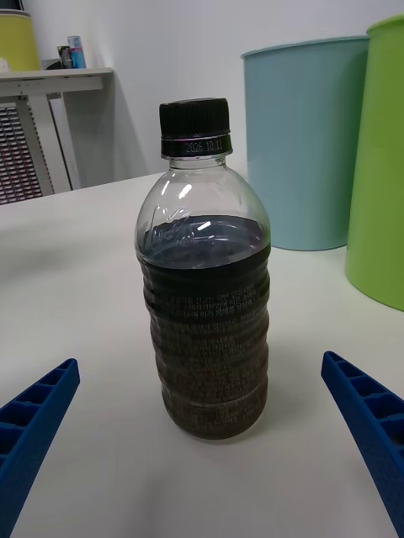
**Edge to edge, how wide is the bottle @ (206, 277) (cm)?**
About 6.0 cm

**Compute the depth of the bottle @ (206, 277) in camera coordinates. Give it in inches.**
About 5.6 in

